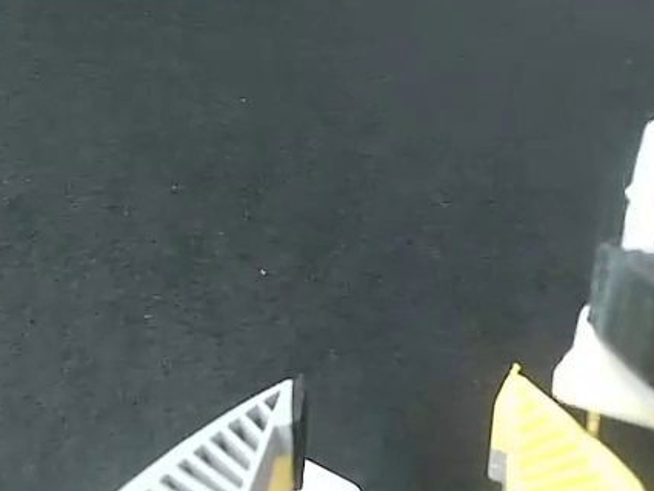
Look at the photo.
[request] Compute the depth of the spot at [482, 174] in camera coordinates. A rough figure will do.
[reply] 29 centimeters.
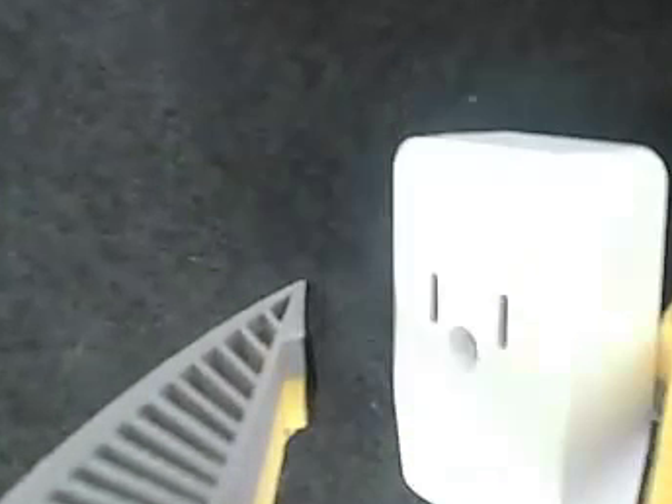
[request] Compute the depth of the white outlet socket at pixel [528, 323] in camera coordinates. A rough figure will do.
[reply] 11 centimeters.
